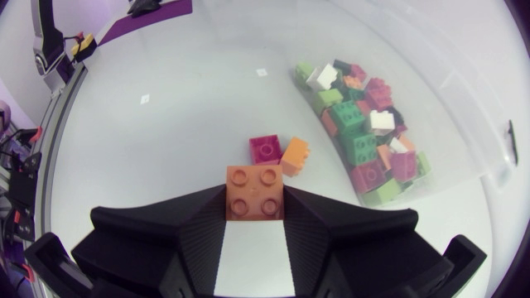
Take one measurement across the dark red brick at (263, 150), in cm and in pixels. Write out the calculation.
Real size ≈ 3.2 cm
Edge pixels: (251, 153), (279, 148)
Apparent size = √((279 - 251)² + (153 - 148)²) = 28 px
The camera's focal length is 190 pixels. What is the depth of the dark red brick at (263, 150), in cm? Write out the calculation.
Depth = focal length × real size / apparent size = 190 × 3.2 / 28 = 21.7 cm
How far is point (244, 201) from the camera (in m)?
0.090
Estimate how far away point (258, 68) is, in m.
0.306
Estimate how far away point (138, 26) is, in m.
0.436
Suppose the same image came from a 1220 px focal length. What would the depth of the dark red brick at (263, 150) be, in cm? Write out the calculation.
Depth = focal length × real size / apparent size = 1220 × 3.2 / 28 = 139.4 cm
